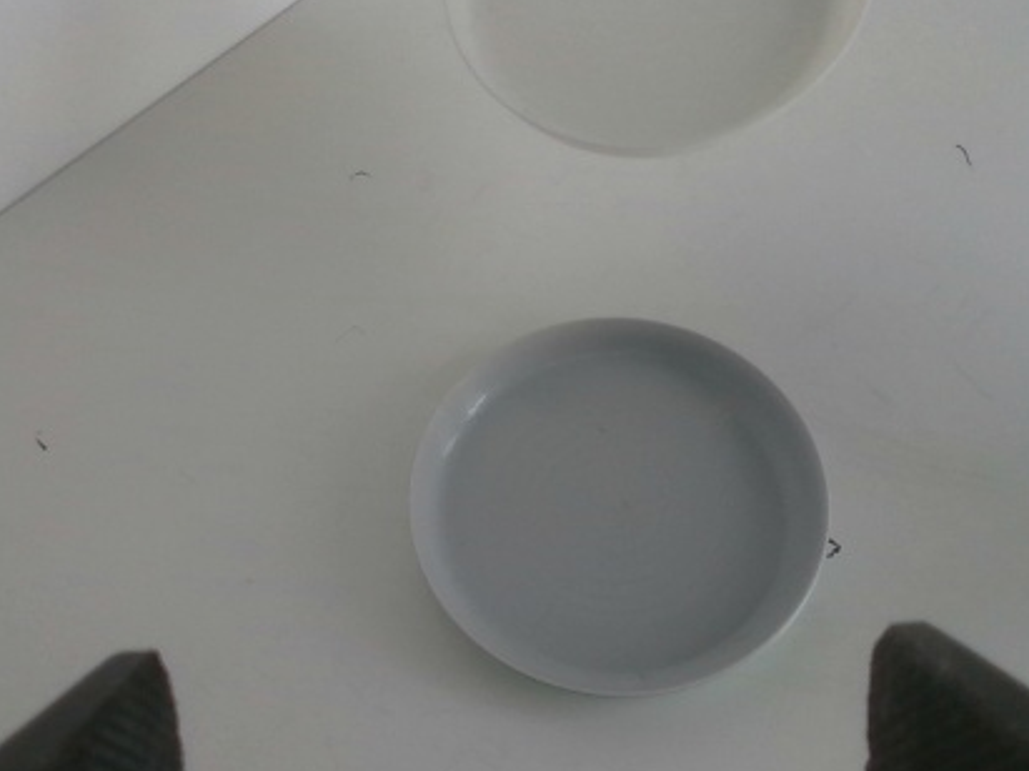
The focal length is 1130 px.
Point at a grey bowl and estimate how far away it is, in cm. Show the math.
Pixel: (619, 501)
Edges: (452, 618), (785, 396)
Apparent size = √((785 − 452)² + (618 − 396)²) = 400 px
Real size ≈ 18.0 cm
Depth = focal length × real size ÷ apparent size = 1130 × 18.0 ÷ 400 = 50.9 cm
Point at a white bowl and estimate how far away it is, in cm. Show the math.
Pixel: (659, 63)
Edges: (474, 71), (824, 71)
Apparent size = 824 − 474 = 350 px
Real size ≈ 15.8 cm
Depth = focal length × real size ÷ apparent size = 1130 × 15.8 ÷ 350 = 51.0 cm
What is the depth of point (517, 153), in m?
0.672
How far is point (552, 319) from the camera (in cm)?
60.1
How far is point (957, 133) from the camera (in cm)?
63.4
